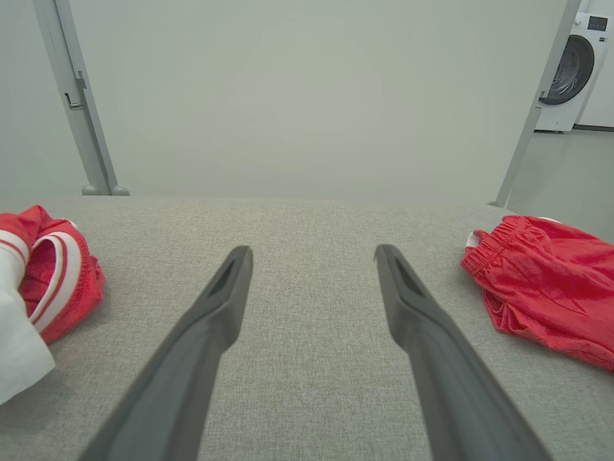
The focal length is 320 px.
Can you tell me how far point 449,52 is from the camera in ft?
1.965

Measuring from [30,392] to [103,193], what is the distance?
25.85 inches

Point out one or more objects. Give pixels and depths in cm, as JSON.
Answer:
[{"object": "gathered elastic waistband", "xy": [495, 250], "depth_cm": 26.6}]

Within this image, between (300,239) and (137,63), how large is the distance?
0.540m

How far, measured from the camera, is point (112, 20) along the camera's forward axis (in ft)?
1.860

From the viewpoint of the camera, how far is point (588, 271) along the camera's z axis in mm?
259

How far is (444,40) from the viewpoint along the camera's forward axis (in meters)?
0.589

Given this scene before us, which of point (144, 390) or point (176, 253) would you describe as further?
point (176, 253)

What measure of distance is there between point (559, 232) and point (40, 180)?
3.168 ft

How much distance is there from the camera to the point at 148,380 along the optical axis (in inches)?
2.38

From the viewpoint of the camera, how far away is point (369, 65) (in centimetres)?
61.1

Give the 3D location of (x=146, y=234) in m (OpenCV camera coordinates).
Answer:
(-0.172, 0.004, 0.334)

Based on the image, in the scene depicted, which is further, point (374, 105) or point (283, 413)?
point (374, 105)

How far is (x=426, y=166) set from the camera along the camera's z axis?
0.717 m

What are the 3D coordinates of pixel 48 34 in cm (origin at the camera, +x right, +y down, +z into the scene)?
(-49.3, -37.5, 57.0)

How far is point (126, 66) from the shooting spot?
608 mm

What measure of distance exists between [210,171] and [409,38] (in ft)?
1.604

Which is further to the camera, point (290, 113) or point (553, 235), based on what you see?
point (290, 113)
